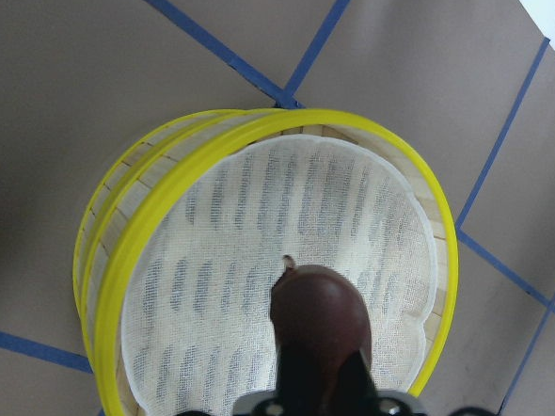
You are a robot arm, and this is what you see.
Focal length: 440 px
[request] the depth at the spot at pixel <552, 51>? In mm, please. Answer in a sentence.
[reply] The distance between the lens and the spot at pixel <552, 51> is 484mm.
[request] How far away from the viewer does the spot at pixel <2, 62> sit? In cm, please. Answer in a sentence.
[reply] The spot at pixel <2, 62> sits 25.7cm from the camera.
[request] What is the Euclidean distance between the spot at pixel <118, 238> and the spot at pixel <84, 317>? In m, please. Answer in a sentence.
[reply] Between the spot at pixel <118, 238> and the spot at pixel <84, 317>, the distance is 0.067m.
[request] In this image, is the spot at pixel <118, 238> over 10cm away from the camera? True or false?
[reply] true
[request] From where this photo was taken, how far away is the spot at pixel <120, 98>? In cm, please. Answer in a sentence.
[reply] The spot at pixel <120, 98> lies at roughly 28.9cm from the camera.
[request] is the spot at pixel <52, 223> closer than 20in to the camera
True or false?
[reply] true
